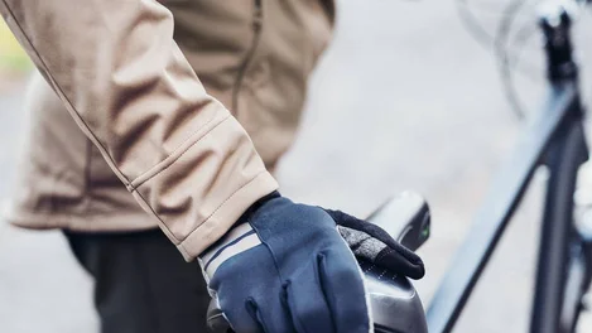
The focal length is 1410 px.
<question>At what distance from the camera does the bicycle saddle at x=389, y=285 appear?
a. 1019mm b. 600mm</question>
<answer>a</answer>
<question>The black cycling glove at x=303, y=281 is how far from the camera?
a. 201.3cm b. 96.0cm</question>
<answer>b</answer>
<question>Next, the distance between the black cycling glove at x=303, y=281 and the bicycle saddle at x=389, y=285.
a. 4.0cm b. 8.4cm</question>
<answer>b</answer>
